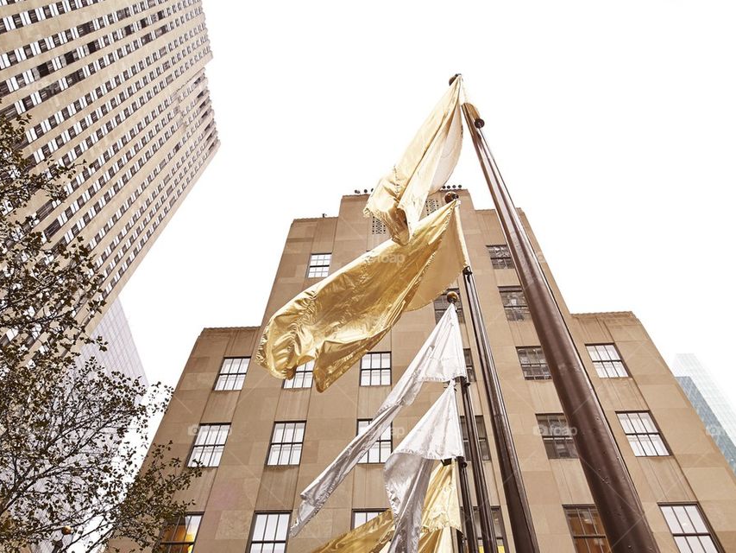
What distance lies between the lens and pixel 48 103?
6205 centimetres

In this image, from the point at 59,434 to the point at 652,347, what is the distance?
70.2 ft

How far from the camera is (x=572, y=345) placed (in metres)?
5.65

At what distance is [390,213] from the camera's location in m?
8.38

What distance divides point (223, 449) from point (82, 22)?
73528 millimetres

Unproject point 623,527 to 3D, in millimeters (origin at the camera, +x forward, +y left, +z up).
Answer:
(4099, -2094, -2055)

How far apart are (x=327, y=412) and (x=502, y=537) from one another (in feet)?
23.8

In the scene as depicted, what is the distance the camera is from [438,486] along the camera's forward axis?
9.97 metres

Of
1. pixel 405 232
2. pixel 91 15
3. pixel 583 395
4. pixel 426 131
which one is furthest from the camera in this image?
pixel 91 15

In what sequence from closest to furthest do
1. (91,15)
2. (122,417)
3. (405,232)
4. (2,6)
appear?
(405,232) → (122,417) → (2,6) → (91,15)

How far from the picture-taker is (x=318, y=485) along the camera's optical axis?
9.22m

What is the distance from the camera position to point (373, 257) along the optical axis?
9.97 metres

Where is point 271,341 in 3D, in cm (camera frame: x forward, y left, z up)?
(870, 169, -114)

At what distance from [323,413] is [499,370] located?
6834 millimetres

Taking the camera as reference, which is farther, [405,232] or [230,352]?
[230,352]

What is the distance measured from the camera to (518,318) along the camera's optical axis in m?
21.2

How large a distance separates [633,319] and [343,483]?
14.9 metres

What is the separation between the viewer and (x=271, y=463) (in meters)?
17.3

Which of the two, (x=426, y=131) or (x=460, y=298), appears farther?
(x=460, y=298)

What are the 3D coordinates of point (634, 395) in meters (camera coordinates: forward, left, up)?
(19.03, -10.15, -4.51)

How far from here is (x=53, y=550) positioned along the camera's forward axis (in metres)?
11.5

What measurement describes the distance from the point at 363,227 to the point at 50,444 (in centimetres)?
1826

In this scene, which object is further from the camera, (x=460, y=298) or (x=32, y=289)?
(x=460, y=298)
